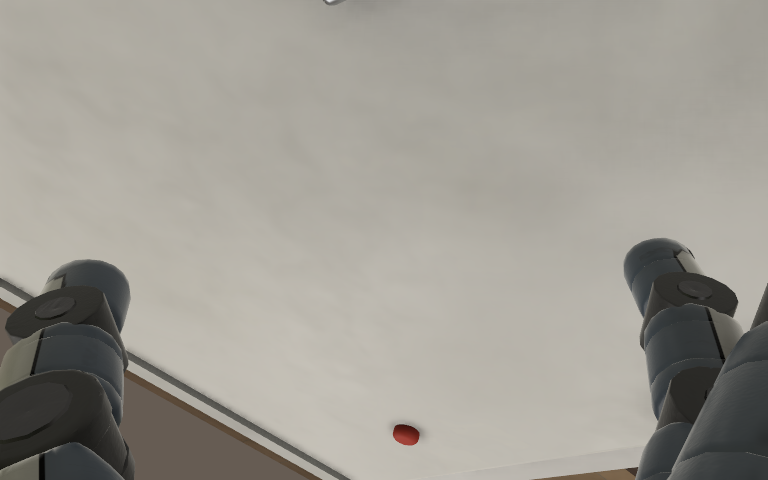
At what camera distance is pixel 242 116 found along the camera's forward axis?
18.9cm

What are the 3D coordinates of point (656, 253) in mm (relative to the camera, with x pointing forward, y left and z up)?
(124, -67, -3)

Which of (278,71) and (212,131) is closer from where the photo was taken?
(278,71)

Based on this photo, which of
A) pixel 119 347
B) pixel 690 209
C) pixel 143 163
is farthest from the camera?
pixel 143 163

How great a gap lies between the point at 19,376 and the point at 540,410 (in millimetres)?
252

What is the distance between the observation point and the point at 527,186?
17.7cm

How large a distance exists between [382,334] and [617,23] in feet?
0.602

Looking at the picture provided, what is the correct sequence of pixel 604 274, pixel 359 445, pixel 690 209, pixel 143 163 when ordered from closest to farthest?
pixel 690 209 → pixel 604 274 → pixel 143 163 → pixel 359 445

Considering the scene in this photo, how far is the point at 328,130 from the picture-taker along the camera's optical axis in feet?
0.600

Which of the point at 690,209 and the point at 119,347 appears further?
the point at 690,209

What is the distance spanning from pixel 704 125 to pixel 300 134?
0.131 m

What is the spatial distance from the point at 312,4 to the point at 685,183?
0.129 m

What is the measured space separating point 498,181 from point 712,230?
73 millimetres

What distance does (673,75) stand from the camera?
0.454ft

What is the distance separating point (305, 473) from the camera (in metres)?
3.303

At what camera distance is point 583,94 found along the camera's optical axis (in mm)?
149

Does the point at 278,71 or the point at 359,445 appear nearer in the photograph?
the point at 278,71

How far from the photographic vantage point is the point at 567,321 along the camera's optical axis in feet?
0.727

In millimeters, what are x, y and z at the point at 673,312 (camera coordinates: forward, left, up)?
(104, -60, -15)

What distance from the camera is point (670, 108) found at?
145mm

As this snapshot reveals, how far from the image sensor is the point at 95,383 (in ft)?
0.291

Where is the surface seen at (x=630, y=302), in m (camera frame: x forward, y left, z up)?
(0.203, -0.099, -0.025)

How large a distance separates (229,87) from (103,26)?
0.048m
